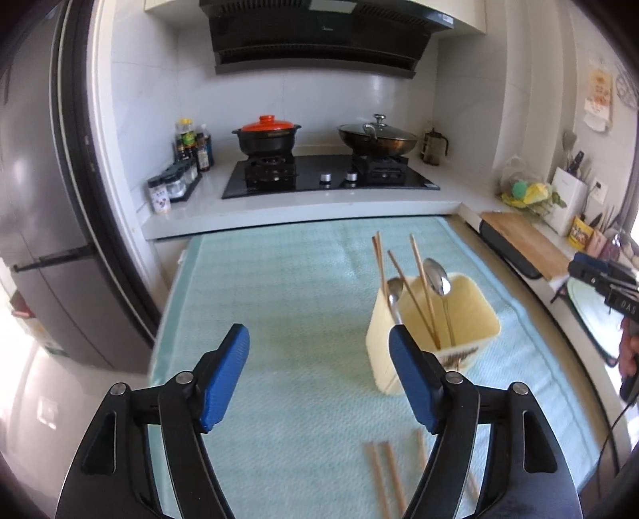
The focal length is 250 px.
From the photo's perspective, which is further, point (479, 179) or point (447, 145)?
point (447, 145)

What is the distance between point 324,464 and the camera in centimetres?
24.0

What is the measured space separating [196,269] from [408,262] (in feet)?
1.639

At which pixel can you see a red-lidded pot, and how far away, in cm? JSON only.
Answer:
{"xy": [266, 138], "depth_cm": 72.5}

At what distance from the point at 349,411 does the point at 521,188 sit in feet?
3.111

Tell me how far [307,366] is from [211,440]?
188 millimetres

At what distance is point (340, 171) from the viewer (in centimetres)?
86.0

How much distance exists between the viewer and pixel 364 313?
445 mm

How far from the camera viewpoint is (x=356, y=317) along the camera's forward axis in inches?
17.20

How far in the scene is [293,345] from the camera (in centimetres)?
38.8

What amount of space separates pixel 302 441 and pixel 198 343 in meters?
0.239

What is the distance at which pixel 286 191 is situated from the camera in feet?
2.359

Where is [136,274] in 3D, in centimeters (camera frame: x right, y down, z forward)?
(-54.2, 2.9, 59.7)

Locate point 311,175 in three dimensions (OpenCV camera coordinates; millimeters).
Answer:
(-22, -313, 829)

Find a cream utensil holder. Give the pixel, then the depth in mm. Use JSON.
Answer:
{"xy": [475, 315], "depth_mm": 309}

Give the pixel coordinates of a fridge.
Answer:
[36, 200]

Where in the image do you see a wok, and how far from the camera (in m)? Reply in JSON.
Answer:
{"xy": [377, 138], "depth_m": 0.720}

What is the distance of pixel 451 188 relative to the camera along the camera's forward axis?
2.700ft

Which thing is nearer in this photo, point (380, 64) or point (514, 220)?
point (514, 220)

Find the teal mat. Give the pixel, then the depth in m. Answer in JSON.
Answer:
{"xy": [287, 304], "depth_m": 0.458}

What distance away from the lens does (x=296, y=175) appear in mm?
828

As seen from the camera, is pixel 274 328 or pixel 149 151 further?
pixel 149 151
